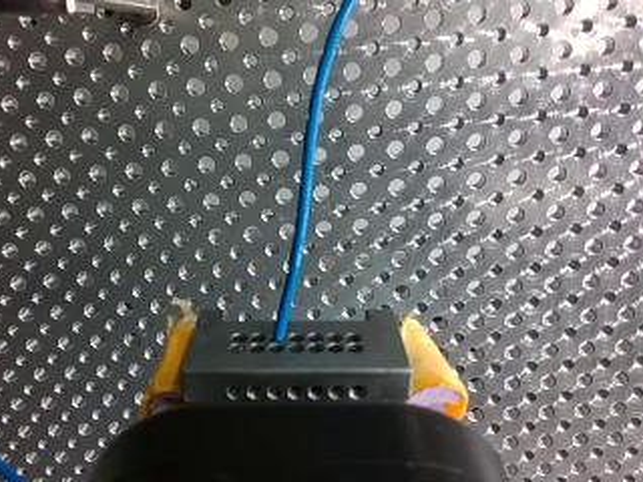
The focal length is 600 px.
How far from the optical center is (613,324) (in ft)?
1.13

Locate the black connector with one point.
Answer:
[296, 352]

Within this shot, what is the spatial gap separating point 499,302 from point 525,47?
13.3 centimetres

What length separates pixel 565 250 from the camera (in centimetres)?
33.1

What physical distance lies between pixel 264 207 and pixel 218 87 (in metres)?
0.07

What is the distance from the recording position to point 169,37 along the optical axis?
0.988 feet

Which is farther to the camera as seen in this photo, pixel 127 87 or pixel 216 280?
pixel 216 280

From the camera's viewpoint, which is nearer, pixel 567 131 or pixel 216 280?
pixel 567 131

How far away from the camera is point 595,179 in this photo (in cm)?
31.9

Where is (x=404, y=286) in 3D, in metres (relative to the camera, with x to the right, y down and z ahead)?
(0.046, 0.025, 0.339)

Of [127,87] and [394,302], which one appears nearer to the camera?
[127,87]

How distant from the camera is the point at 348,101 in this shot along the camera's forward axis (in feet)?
1.01

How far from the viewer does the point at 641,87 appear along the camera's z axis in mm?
306

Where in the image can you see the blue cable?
(306,169)

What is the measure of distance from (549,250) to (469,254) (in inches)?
1.64

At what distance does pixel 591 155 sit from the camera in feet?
1.04

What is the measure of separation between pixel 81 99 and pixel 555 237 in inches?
10.20

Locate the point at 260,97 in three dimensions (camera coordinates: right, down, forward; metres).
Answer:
(-0.031, -0.073, 0.309)

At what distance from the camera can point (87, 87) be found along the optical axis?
1.014ft
